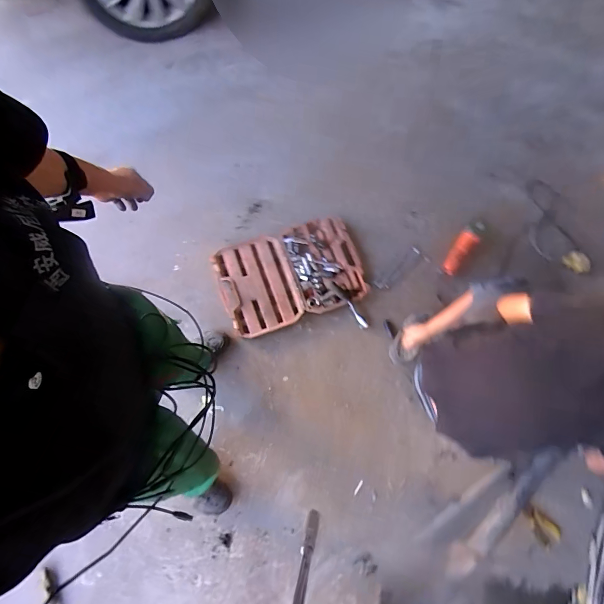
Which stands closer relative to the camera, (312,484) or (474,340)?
(474,340)

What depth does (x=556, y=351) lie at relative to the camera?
3.159ft

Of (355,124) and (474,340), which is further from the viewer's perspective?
(355,124)

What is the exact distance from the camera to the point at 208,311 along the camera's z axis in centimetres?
140.1

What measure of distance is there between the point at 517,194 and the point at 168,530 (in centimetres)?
202.1

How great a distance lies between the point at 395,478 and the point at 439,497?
0.547ft

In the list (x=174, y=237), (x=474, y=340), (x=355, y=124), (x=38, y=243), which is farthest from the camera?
(x=355, y=124)

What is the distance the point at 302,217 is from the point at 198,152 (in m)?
0.58

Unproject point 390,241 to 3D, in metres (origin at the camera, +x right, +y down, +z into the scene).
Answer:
(0.378, -0.260, 1.553)

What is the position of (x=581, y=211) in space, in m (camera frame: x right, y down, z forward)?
(1.309, -0.422, 1.703)

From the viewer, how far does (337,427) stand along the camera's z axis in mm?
1402

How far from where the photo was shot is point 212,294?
4.676 ft

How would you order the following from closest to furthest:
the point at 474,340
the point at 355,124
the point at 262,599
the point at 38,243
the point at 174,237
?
the point at 38,243, the point at 474,340, the point at 262,599, the point at 174,237, the point at 355,124

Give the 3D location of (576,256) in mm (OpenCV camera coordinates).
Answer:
(1170, -193, 1548)

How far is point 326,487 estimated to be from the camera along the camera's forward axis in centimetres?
132.9

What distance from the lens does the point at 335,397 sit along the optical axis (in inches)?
56.06

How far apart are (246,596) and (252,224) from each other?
1.37 meters

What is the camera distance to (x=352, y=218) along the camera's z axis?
1572 mm

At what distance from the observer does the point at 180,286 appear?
4.702 feet

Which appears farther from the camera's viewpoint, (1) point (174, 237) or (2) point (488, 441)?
(1) point (174, 237)

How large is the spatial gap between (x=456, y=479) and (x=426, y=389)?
46.9cm

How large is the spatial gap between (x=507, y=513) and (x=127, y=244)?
172.0cm

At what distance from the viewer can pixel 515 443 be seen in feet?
3.53
